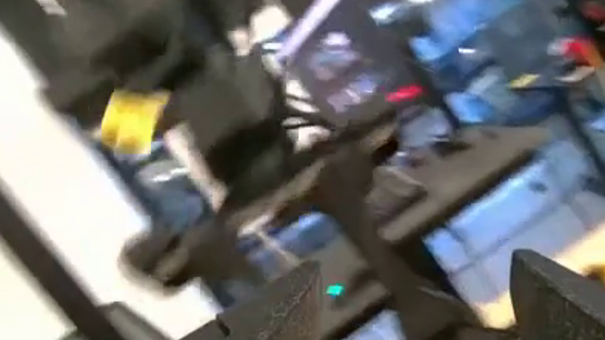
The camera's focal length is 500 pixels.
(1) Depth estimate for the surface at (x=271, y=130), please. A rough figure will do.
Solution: 0.3 m
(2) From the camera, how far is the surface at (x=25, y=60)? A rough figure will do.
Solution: 3.5 m
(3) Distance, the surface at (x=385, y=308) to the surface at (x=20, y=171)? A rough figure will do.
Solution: 2.9 m
